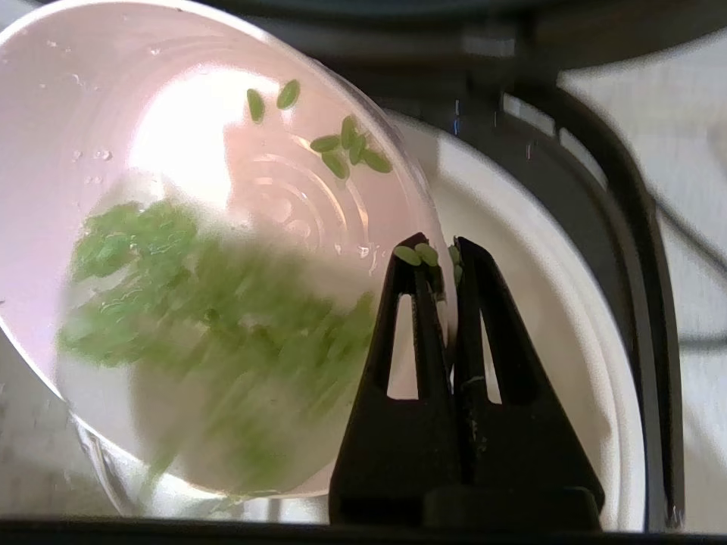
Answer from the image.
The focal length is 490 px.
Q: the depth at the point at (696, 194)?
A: 336mm
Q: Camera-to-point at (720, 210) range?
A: 334mm
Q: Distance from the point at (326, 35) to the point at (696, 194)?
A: 307mm
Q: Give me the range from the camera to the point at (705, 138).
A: 338mm
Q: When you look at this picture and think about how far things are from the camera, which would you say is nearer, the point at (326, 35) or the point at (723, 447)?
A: The point at (326, 35)
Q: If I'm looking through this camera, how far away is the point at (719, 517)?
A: 273mm
